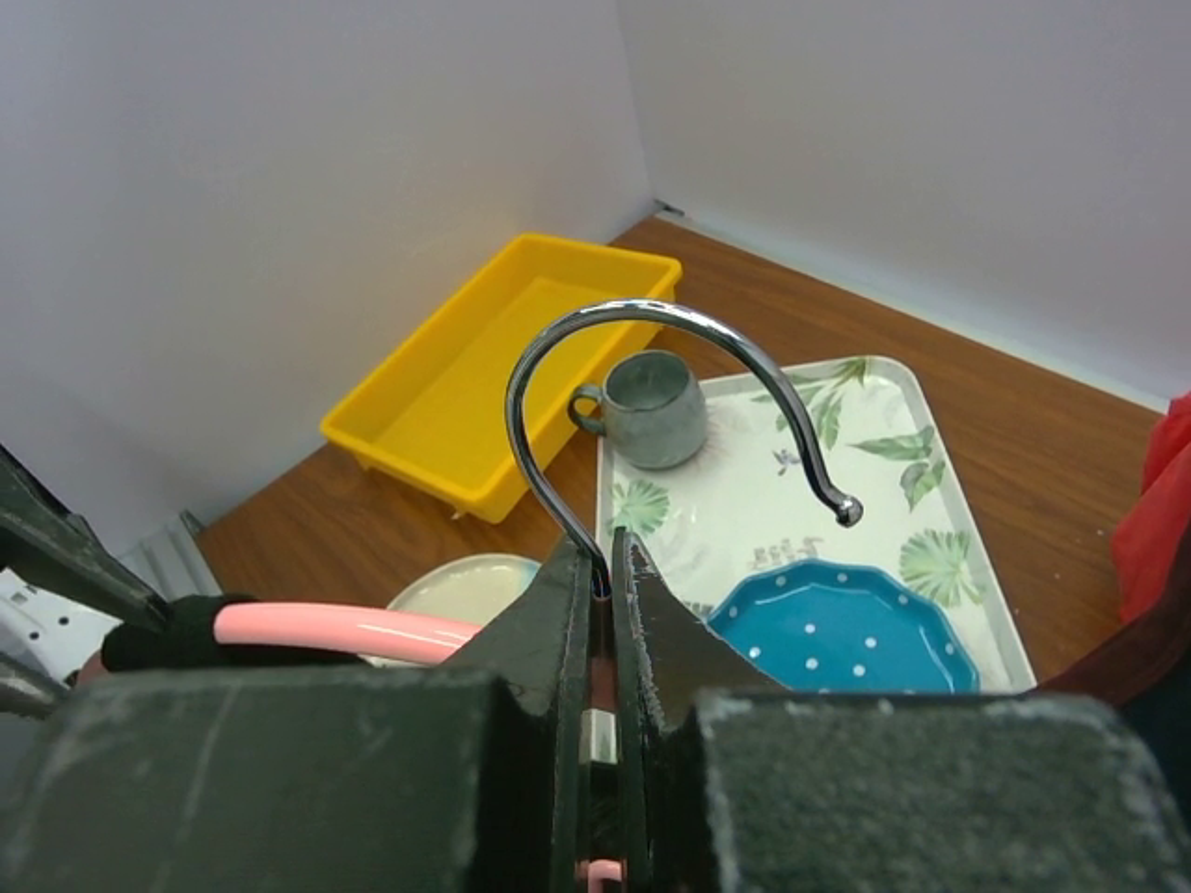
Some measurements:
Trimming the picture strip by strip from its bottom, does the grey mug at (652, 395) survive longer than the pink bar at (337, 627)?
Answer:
Yes.
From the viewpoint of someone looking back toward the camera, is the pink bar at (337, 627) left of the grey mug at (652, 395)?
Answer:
No.
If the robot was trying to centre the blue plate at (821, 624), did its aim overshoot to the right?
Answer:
No.
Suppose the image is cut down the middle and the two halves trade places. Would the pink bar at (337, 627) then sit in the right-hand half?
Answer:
Yes.
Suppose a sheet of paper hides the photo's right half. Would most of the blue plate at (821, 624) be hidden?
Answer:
Yes.
